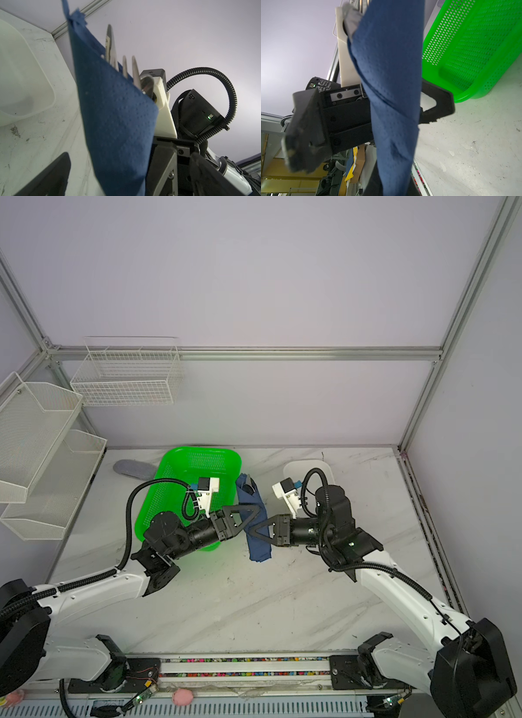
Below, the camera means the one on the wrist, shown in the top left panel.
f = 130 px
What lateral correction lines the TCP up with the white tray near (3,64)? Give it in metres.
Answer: left: 0.346 m
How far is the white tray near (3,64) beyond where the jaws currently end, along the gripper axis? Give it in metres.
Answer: 0.280 m
